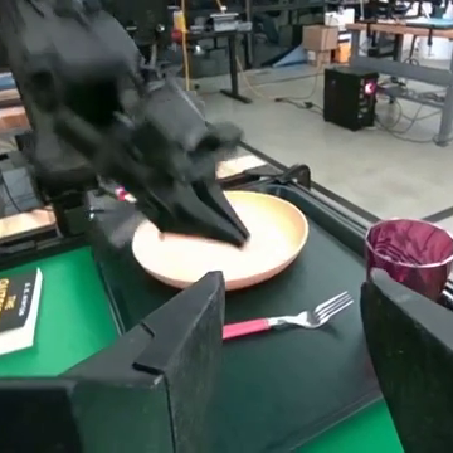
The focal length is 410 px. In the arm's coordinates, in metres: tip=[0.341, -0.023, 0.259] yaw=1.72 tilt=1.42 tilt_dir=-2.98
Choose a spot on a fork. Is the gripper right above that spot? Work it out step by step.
Fork: pixel (313, 316)
Going straight down, the gripper lands: below the picture
Offset right in the picture: about 0.032 m
Offset up in the picture: about 0.279 m
Picture right, in the arm's axes = (cos(yaw), sin(yaw)) = (cos(1.72), sin(1.72)) = (-0.149, 0.989)
Picture up, in the arm's axes = (-sin(yaw), cos(yaw)) = (-0.989, -0.149)
Move = offset right * picture right + offset up * picture up = 0.032 * (-0.149, 0.989) + 0.279 * (-0.989, -0.149) = (-0.281, -0.010) m
Target = tip + move = (0.341, -0.023) + (-0.281, -0.010) = (0.060, -0.033) m
Length of the move = sqrt((-0.281)^2 + (-0.010)^2) = 0.281 m
Lined up (within 0.02 m)? 0.281 >= 0.02, so no
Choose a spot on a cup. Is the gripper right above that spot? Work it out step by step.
Cup: pixel (409, 246)
Going straight down, the gripper lands: below the picture
Offset right in the picture: about 0.138 m
Offset up in the picture: about 0.293 m
Picture right, in the arm's axes = (cos(yaw), sin(yaw)) = (cos(1.72), sin(1.72)) = (-0.149, 0.989)
Picture up, in the arm's axes = (-sin(yaw), cos(yaw)) = (-0.989, -0.149)
Move = offset right * picture right + offset up * picture up = 0.138 * (-0.149, 0.989) + 0.293 * (-0.989, -0.149) = (-0.310, 0.093) m
Target = tip + move = (0.341, -0.023) + (-0.310, 0.093) = (0.031, 0.070) m
Length of the move = sqrt((-0.310)^2 + 0.093^2) = 0.324 m
Lined up (within 0.02 m)? 0.324 >= 0.02, so no
